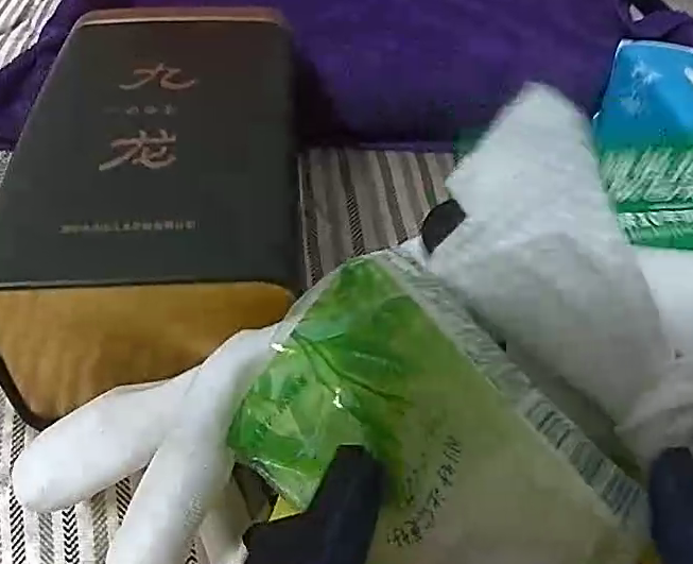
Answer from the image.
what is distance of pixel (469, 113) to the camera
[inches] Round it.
It's 10 in away.
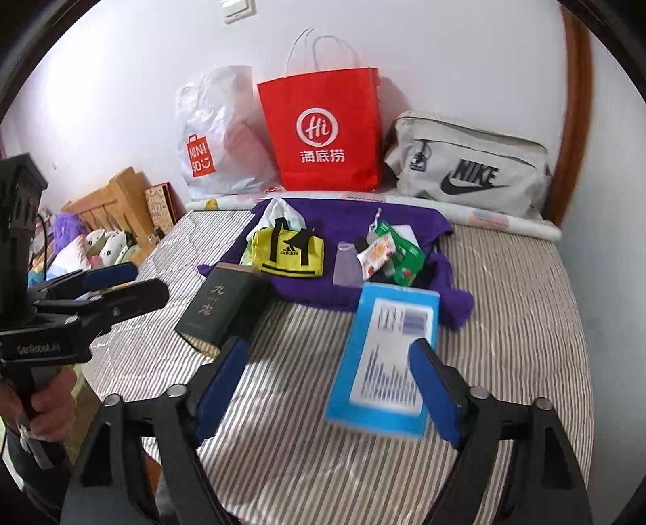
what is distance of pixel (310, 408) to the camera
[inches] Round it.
It's 10 in away.
